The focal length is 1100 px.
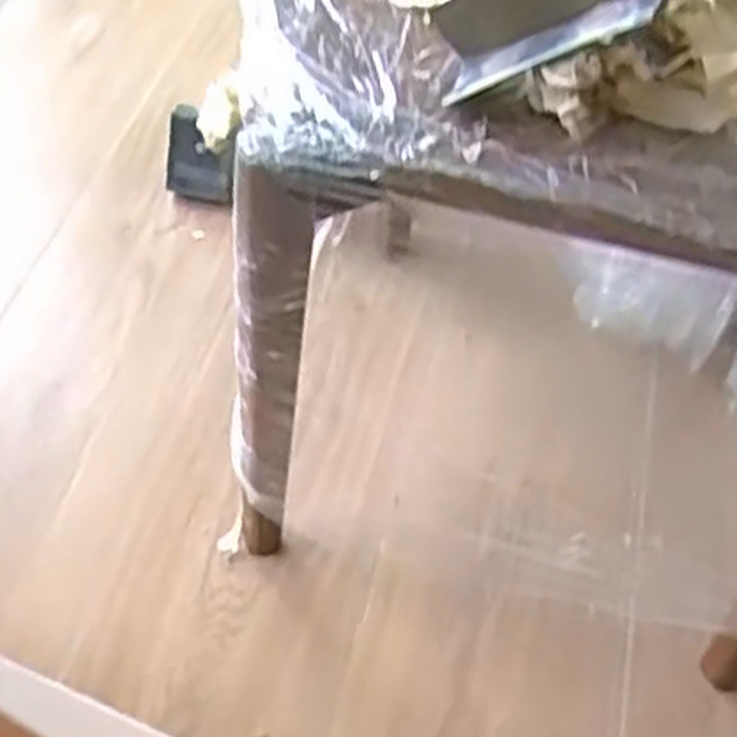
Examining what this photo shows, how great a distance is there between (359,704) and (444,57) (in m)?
0.471

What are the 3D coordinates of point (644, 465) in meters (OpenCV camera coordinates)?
(0.257, 0.090, 1.033)

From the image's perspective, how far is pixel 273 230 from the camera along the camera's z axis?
0.604 m

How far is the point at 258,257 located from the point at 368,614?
33.8 cm

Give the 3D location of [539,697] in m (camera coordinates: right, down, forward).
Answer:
(0.126, 0.241, 0.817)

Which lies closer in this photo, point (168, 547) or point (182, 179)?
point (168, 547)

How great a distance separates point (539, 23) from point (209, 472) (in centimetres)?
49.0

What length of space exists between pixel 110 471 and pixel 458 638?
0.325 m

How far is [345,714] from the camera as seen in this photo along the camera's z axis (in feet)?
2.659

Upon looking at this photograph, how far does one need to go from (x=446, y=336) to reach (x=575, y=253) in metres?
0.152

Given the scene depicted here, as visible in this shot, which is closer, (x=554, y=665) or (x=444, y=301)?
(x=554, y=665)

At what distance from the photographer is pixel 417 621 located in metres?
0.837

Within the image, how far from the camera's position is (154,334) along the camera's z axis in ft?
3.422

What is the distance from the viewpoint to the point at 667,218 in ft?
1.740

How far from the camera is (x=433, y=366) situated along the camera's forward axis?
1.068 meters

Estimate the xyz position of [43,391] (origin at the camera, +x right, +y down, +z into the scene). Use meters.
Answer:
(-0.294, 0.021, 0.983)

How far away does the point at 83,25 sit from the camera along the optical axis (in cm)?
133.3

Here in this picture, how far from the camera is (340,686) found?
0.819 meters

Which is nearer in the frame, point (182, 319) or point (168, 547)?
point (168, 547)

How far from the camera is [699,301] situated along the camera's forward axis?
3.317 feet

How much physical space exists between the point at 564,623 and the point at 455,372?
1.002 feet
